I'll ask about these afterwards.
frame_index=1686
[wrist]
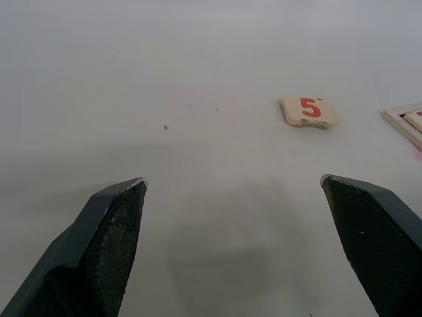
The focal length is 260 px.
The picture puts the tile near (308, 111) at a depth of 17.9 cm.
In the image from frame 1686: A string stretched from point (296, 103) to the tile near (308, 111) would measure 1.1 cm.
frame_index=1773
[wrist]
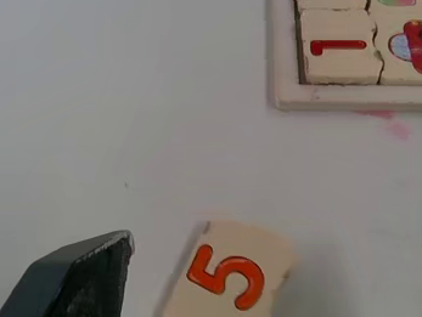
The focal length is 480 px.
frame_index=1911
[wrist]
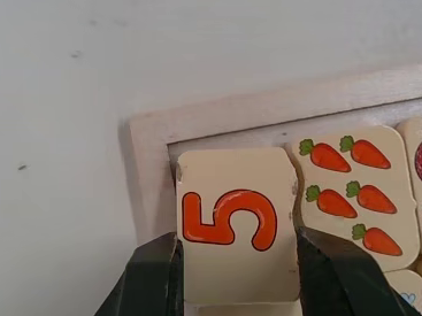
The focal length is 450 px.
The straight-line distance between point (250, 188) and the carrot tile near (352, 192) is 2.7 cm.
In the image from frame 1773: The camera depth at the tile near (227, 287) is 12.7 cm.
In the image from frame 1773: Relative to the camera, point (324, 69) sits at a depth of 16.9 cm.
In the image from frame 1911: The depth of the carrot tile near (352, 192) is 11.0 cm.
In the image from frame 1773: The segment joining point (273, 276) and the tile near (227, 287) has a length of 1.3 cm.
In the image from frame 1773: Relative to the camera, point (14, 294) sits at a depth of 6.9 cm.
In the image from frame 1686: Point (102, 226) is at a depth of 6.4 cm.
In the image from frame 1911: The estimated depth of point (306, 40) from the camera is 11.8 cm.
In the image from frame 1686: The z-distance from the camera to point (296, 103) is 18.4 cm.
